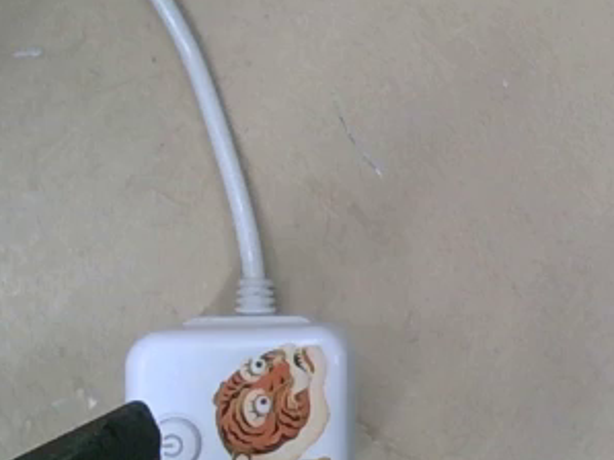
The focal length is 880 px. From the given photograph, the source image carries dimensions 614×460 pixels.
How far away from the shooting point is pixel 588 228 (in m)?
0.314

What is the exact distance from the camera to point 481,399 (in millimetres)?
313

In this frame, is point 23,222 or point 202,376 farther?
point 23,222

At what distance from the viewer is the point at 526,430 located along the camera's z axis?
1.019ft

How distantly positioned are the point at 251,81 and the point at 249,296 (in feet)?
0.252

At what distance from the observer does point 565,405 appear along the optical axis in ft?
1.018

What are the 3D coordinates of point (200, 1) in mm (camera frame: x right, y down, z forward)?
(-36, -81, 329)

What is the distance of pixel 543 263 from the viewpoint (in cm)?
31.5

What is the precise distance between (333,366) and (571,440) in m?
0.129

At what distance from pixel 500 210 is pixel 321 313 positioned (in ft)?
0.244

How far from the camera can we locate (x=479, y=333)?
0.314m

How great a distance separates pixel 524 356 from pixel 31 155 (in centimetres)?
18.6

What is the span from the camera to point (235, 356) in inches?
9.01

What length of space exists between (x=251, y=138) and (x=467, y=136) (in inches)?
3.03

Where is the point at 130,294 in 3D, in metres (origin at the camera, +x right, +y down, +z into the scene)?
(-0.059, 0.023, 0.323)

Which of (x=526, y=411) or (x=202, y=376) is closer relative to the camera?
(x=202, y=376)

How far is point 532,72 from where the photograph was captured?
1.048 ft

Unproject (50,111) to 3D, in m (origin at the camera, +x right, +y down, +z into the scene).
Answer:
(-0.086, -0.040, 0.329)

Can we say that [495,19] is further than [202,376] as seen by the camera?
Yes

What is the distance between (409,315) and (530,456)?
2.68 inches

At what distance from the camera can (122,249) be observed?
1.064 feet
